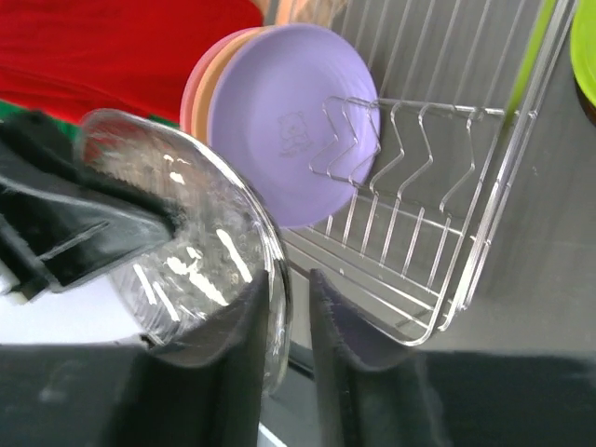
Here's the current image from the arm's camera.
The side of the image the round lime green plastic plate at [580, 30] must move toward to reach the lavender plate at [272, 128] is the left.
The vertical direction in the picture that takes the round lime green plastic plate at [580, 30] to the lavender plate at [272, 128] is down.
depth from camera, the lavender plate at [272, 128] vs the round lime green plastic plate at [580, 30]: farther
